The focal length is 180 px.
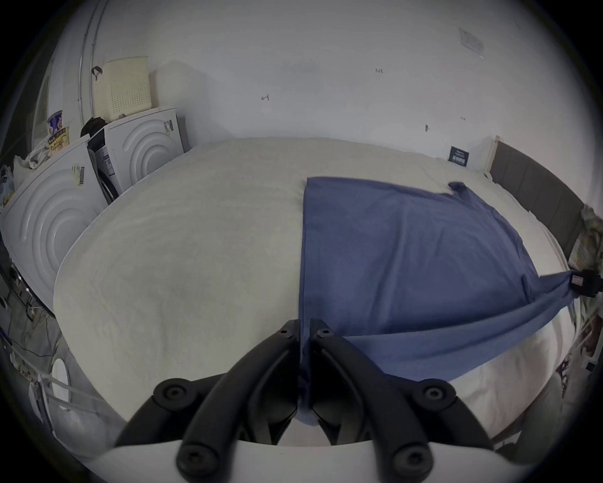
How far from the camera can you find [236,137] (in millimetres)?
993

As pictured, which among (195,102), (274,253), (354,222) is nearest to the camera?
(274,253)

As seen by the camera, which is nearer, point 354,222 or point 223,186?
point 354,222

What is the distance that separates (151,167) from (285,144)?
0.76 meters

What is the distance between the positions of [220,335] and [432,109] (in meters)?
1.34

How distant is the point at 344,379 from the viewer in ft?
0.18

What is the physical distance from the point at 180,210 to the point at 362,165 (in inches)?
20.87

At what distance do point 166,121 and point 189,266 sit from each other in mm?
1115

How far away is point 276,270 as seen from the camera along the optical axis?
0.23m

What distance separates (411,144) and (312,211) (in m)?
1.01

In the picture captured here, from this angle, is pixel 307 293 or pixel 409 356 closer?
pixel 409 356

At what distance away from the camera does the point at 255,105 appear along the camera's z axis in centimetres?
84.4

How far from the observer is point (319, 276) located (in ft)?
0.71

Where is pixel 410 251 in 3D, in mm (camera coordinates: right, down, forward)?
(166, 14, 242)

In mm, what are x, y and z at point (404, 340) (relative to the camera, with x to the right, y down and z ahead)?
(90, 87, 126)

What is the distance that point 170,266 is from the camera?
0.22 m

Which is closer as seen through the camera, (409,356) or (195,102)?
(409,356)

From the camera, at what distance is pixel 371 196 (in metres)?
0.34

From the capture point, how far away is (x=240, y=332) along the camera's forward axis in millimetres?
166

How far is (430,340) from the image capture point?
4.71 inches

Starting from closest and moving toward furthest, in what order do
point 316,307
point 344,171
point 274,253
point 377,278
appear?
point 316,307
point 377,278
point 274,253
point 344,171

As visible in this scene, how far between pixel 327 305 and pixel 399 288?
9.5 centimetres

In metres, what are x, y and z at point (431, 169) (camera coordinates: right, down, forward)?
(0.556, -0.314, 0.598)
